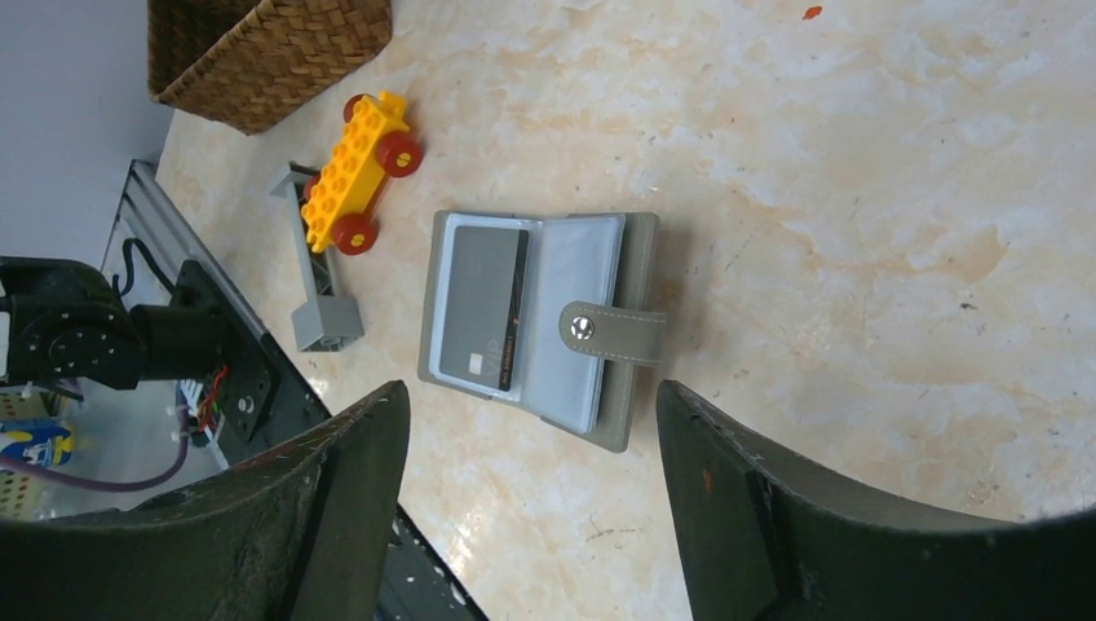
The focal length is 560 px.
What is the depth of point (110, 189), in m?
0.647
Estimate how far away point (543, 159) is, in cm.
30.3
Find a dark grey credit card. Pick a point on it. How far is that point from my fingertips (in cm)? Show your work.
Where the fingertips would meet: at (533, 391), depth ≈ 14.9 cm
Dark grey credit card: at (489, 249), depth ≈ 30.5 cm
Forward = object depth − fingertip depth = 30.5 − 14.9 = 15.6 cm
Right of the fingertips ≈ -2.8 cm
Down from the fingertips ≈ -5.6 cm
Straight-line distance = √(forward² + right² + down²) = √(15.6² + (-2.8)² + (-5.6)²) = 16.8 cm
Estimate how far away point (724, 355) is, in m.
0.242
